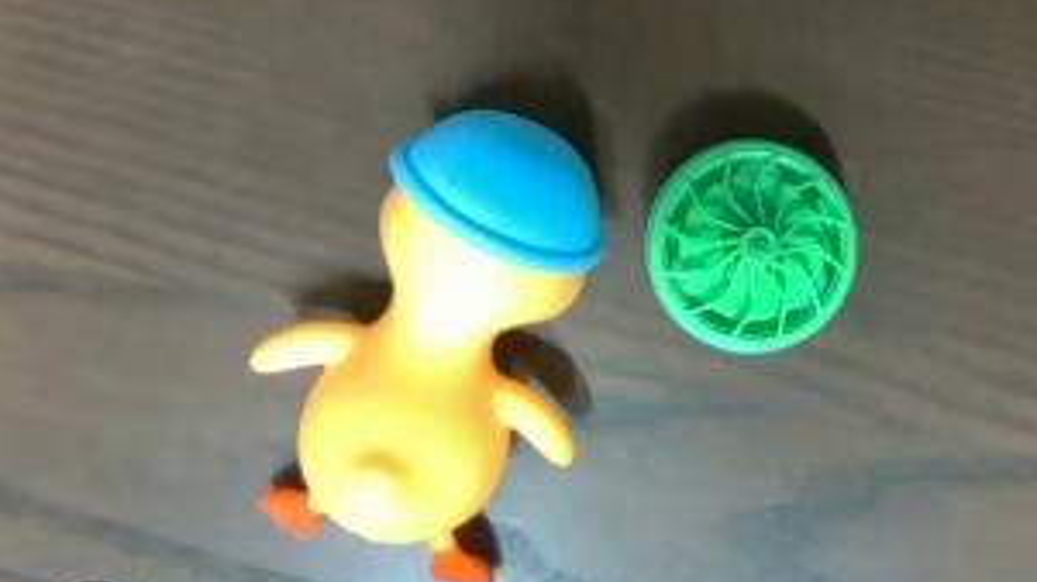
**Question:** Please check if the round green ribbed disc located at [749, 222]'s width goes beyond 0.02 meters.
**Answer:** yep

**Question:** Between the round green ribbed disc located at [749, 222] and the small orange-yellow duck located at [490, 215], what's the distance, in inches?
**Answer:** Somewhere around 2.5 inches.

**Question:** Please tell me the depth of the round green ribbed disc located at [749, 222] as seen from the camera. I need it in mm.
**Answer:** Roughly 270 millimeters from the viewpoint.

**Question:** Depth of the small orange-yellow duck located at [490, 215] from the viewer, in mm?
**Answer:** It's 247 millimeters away.

